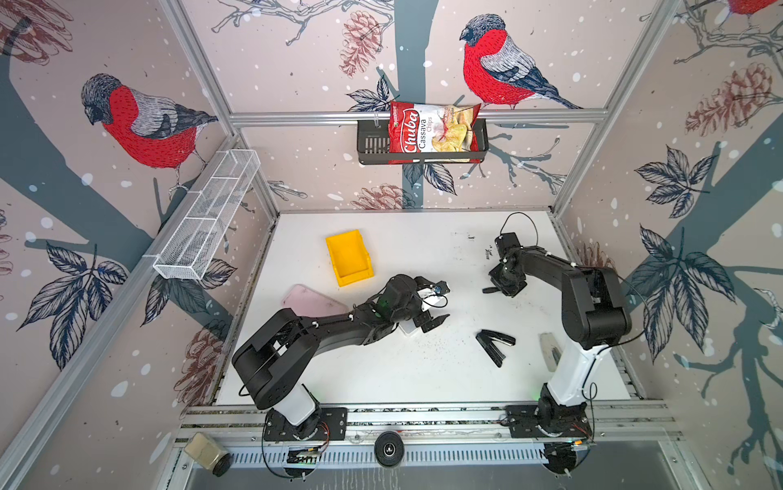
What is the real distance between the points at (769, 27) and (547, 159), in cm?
58.1
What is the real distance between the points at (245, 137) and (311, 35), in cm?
40.9
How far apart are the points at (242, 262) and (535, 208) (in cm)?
121.1
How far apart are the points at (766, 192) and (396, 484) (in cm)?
94.0
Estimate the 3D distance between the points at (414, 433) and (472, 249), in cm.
61.7
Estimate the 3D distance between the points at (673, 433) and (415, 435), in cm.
65.4
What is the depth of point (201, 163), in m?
0.86
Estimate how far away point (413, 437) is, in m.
0.74
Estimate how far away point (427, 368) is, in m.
0.84
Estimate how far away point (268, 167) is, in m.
1.12
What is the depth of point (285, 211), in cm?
124.9
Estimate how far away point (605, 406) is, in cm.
78.1
